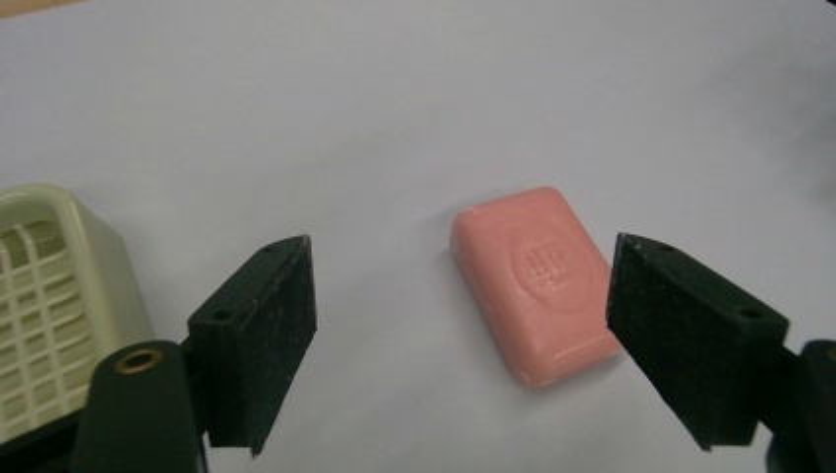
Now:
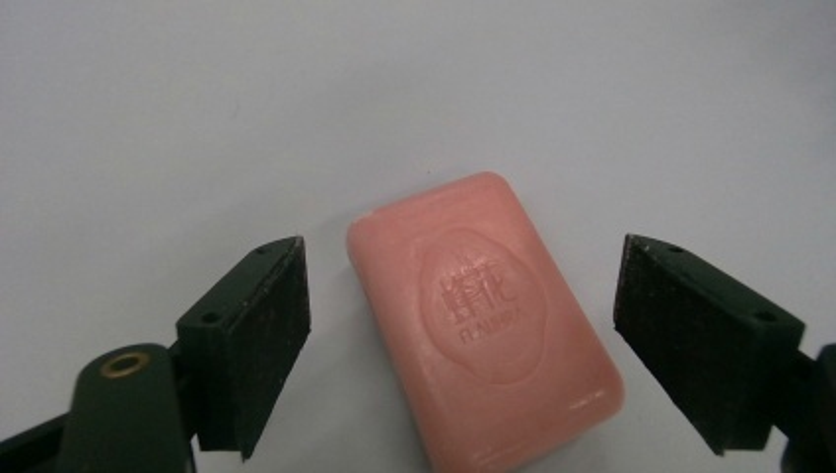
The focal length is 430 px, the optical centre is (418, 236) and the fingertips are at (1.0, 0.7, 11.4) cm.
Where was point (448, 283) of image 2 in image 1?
[529, 252]
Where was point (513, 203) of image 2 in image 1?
[565, 206]
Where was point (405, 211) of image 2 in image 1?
[496, 207]
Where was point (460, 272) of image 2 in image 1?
[536, 246]
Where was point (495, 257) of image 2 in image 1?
[558, 238]
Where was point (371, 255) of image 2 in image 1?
[476, 232]
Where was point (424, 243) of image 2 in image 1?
[512, 227]
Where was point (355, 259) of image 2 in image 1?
[461, 237]
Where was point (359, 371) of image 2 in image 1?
[456, 317]
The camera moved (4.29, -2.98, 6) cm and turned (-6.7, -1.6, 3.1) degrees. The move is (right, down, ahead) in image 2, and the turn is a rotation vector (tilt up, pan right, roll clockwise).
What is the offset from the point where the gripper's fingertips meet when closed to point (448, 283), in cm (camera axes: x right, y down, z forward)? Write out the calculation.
Match in image 1: (529, 252)
Lens distortion: small
With the camera's turn undone = (529, 252) rotated by (6.7, 1.6, -3.1) degrees = (542, 195)
Parallax in x = 542 - 448 = 94 px
Pixels from centre = 542 - 418 = 124 px
Depth = (focal length · move right - pixels from centre · move ahead) / parallax = (430 · 4.29 - 124 · 6) / 94 = (1844.7 - 744) / 94 = 1100.7 / 94 = 11.7 cm
Right of the camera = (x - centre x) · depth / focal length = (448 - 418) · 11.7 / 430 = 0.8 cm
Down from the camera = (y - centre y) · depth / focal length = (283 - 236) · 11.7 / 430 = 1.3 cm
Offset = (right, down, depth) - fingertips = (0.8, 1.3, 11.7) - (1.0, 0.7, 11.4) = (-0.2, 0.6, 0.3) cm
Between the fingers? yes
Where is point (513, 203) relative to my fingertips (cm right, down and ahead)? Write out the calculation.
Match in image 1: (565, 206)
Lens distortion: small
With the camera's turn undone = (565, 206) rotated by (6.7, 1.6, -3.1) degrees = (578, 146)
Parallax in x = 578 - 513 = 65 px
Pixels from centre = 578 - 418 = 160 px
Depth = (focal length · move right - pixels from centre · move ahead) / parallax = (430 · 4.29 - 160 · 6) / 65 = (1844.7 - 960) / 65 = 884.7 / 65 = 13.6 cm
Right of the camera = (x - centre x) · depth / focal length = (513 - 418) · 13.6 / 430 = 3.0 cm
Down from the camera = (y - centre y) · depth / focal length = (203 - 236) · 13.6 / 430 = -1.0 cm
Offset = (right, down, depth) - fingertips = (3.0, -1.0, 13.6) - (1.0, 0.7, 11.4) = (2.0, -1.7, 2.2) cm
Between the fingers? no
